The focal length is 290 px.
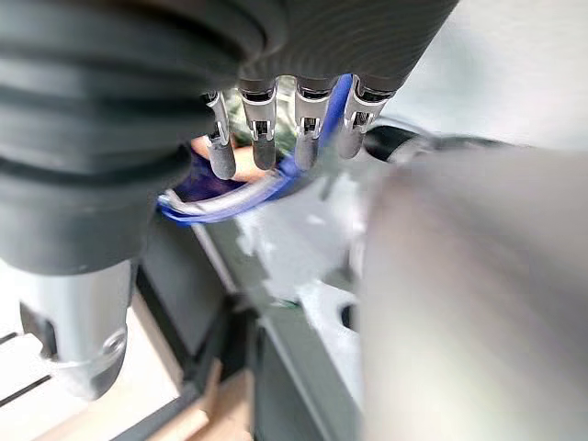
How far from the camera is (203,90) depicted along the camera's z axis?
0.191 feet

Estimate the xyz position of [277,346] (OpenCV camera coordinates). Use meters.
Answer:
(-0.008, 0.314, 0.809)

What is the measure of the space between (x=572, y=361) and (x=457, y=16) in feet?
2.213

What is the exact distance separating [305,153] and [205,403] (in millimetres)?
355

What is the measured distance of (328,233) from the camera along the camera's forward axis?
2.370 ft

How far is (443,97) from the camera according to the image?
588 mm

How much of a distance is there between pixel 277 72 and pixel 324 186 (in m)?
0.622

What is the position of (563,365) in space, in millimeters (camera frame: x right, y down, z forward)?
(113, 53, 115)

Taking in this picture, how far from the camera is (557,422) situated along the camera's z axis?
0.351 feet

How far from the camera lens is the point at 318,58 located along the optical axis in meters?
0.080

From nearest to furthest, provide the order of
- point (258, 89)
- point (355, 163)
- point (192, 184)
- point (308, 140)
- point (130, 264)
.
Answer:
point (130, 264), point (258, 89), point (308, 140), point (192, 184), point (355, 163)

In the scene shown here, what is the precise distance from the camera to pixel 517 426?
0.378 feet

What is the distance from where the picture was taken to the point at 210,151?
155mm

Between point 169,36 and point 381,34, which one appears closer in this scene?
point 169,36

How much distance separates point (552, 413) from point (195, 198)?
0.402 m

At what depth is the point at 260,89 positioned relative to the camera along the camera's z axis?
12.4cm

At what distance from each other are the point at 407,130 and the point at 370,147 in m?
0.081

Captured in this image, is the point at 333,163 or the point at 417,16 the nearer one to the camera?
the point at 417,16

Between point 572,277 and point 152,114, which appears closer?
point 152,114

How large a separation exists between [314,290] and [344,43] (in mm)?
717

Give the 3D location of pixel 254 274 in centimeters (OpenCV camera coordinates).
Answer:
(-6.8, 11.0, 78.6)

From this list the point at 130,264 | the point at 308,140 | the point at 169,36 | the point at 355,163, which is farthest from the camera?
the point at 355,163

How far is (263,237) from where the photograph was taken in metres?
0.762
